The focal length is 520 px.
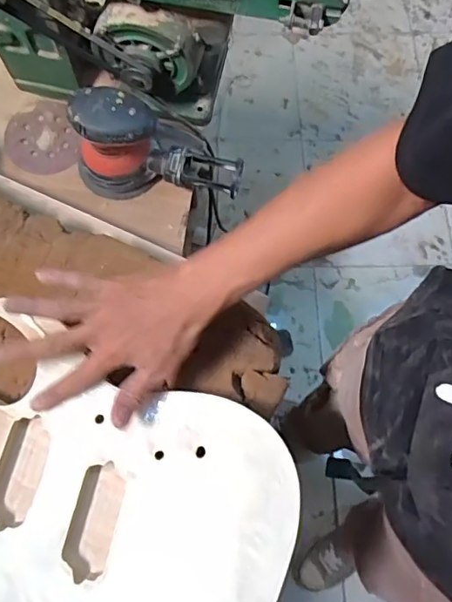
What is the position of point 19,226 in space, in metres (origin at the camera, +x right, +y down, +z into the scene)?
(-0.243, -0.089, 0.592)

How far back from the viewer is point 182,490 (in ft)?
1.619

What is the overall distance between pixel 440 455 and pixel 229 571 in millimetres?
215

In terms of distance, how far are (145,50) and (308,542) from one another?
44.45 inches

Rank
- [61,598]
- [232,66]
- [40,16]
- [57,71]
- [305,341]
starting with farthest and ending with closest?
1. [232,66]
2. [305,341]
3. [57,71]
4. [40,16]
5. [61,598]

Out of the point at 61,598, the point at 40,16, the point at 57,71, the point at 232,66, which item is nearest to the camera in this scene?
the point at 61,598

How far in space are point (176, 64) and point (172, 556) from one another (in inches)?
21.28

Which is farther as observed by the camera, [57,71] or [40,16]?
[57,71]

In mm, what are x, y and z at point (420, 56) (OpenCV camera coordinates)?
(642, -808, 1626)

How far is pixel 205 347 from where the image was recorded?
56.0cm

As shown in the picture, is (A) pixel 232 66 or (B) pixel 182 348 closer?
(B) pixel 182 348

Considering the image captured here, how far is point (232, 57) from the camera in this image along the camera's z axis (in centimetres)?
152.0

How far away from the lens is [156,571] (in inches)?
18.83

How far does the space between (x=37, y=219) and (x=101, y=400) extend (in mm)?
228

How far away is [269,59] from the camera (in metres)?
1.540

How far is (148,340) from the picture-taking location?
1.542 ft

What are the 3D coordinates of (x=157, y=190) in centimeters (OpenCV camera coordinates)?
(-9.7, -15.6, 70.6)

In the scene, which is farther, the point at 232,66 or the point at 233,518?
the point at 232,66

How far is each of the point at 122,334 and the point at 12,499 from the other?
0.610 ft

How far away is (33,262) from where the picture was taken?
0.581 m

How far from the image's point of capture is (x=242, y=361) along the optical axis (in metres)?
0.564

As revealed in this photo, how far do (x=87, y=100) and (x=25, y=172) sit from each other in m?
0.188

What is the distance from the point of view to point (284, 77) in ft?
5.150
